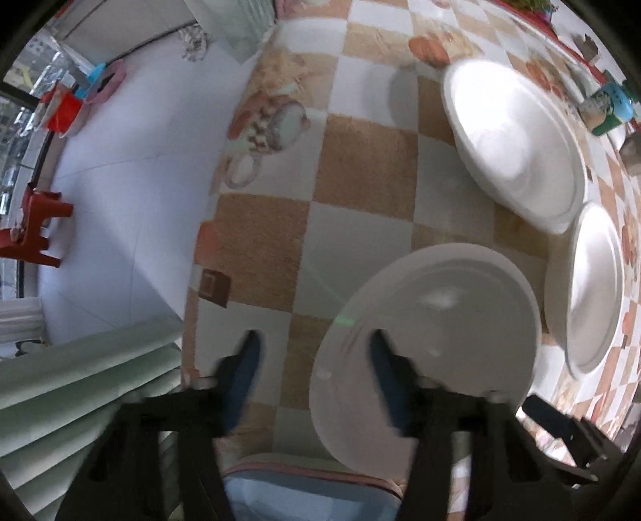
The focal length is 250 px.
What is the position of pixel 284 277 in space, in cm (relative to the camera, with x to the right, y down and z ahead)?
(-1.8, 0.2, 14.5)

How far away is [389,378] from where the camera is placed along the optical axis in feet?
0.299

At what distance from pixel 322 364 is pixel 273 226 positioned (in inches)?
3.35

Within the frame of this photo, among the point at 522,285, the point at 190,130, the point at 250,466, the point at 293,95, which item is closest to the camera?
the point at 522,285

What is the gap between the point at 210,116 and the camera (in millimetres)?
605

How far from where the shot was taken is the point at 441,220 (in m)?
0.140

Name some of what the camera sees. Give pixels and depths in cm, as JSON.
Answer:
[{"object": "flat white foam plate", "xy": [441, 321], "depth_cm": 13.5}]

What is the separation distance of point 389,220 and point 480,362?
0.108 m

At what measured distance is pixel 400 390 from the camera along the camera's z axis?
0.082 m

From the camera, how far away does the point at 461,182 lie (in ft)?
0.452

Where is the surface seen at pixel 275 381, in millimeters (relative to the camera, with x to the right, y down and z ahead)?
(-26, 70, 146)

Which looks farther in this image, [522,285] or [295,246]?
[295,246]

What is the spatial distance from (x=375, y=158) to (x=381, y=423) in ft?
0.536

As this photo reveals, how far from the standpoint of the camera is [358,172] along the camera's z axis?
142mm

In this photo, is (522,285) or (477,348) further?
(477,348)

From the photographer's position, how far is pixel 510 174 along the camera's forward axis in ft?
0.435

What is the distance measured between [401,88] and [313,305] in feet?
0.562

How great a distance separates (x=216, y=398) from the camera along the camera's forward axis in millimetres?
75
